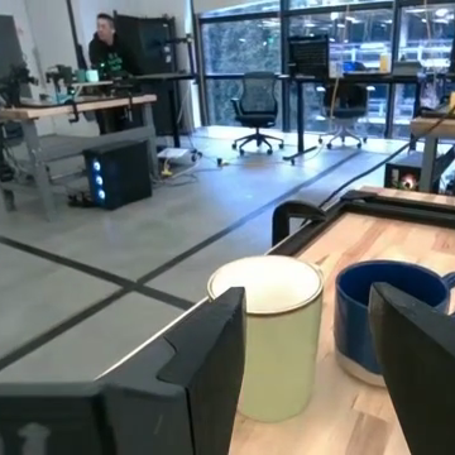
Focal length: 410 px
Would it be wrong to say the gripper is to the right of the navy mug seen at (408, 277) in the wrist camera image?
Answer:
Yes.
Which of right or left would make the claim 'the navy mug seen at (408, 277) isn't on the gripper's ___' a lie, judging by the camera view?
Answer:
Right.
